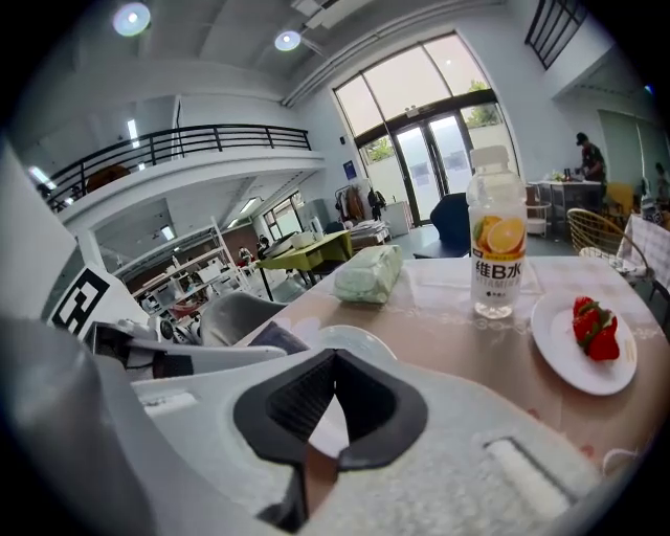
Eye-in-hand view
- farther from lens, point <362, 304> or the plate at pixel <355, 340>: Point <362, 304>
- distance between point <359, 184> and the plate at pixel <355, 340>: 395.9 centimeters
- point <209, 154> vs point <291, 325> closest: Point <291, 325>
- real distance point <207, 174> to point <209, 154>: 38.4 centimeters
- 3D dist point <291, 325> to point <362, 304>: 14.5 centimeters
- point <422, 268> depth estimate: 32.5 centimeters
